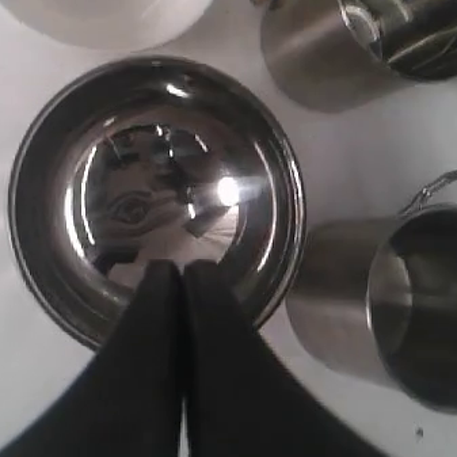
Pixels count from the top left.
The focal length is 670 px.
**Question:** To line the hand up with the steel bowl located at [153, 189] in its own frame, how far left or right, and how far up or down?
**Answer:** 0.9 centimetres to the left and 4.5 centimetres down

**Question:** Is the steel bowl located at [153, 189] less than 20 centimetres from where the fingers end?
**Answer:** yes

